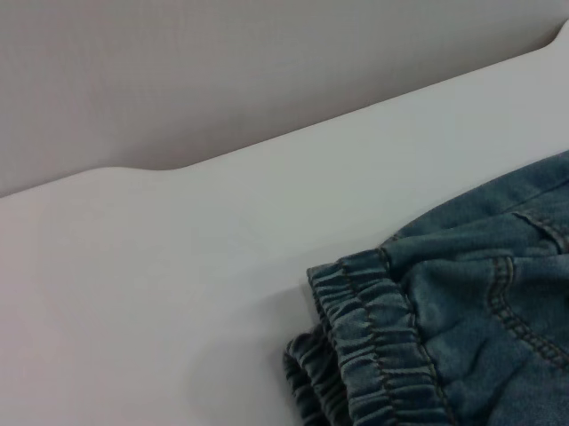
Prompt: Let me know the depth of the spot at (x=438, y=264). In centimeters, please.
Response: 28.5

Prompt: Estimate how far from the lens the spot at (x=179, y=351) is. In centimeters, please.
Response: 28.6

Prompt: What distance separates the spot at (x=66, y=240) from the camera (centimeters)?
Response: 33.4

Prompt: Of the spot at (x=533, y=271) and the spot at (x=263, y=74), which lies nearer to the camera?
Response: spot at (x=533, y=271)

Prompt: Give me the depth of the spot at (x=333, y=348). In centimeters, please.
Response: 26.6

Prompt: Could you estimate how far the spot at (x=348, y=244) is from the camera (centimeters)?
Response: 32.4

Prompt: Q: distance between the spot at (x=179, y=351) and the spot at (x=333, y=348) (centimeters)?
Response: 8.2

Prompt: What's the 3D distance the spot at (x=263, y=74) to the spot at (x=533, y=271) (centimeters)?
Response: 20.7

